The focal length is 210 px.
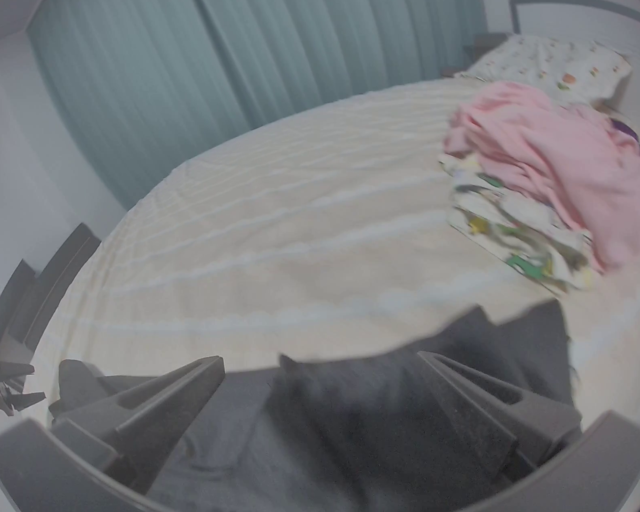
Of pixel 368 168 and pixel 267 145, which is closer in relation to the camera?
pixel 368 168

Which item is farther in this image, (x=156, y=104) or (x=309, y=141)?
(x=156, y=104)

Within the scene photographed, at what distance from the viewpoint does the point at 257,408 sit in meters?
0.12

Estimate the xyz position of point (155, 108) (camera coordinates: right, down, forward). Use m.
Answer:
(-1.185, -1.073, 1.058)

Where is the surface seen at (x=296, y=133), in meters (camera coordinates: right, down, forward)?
(-0.068, -0.369, 0.571)

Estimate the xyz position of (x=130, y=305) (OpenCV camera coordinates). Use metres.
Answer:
(-0.297, 0.079, 0.250)

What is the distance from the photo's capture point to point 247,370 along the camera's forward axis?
0.456ft

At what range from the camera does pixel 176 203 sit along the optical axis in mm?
498

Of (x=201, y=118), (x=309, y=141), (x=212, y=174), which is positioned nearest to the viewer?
(x=309, y=141)

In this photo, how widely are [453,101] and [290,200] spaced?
53.6 centimetres

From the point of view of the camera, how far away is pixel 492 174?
15.8 centimetres

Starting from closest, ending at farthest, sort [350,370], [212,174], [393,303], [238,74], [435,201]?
[350,370] < [393,303] < [435,201] < [212,174] < [238,74]

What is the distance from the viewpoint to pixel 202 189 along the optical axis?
0.49m

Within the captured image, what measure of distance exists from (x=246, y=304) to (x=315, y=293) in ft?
0.22

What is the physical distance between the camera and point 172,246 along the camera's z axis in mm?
323

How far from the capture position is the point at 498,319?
11.0 cm

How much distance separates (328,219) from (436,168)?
0.16 meters

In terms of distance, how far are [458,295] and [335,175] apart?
0.23m

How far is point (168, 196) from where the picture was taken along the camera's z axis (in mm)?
603

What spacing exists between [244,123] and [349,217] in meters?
1.37

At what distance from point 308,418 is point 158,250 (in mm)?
392

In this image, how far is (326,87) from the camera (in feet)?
3.35

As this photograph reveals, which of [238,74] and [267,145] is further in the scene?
[238,74]
